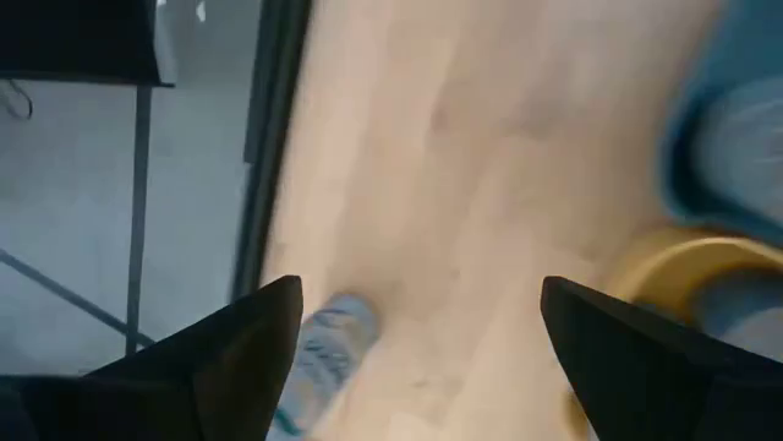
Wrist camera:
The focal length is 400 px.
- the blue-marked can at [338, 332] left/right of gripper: left
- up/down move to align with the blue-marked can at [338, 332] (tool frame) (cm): down: 12.0
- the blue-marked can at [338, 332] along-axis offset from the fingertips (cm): 15.2
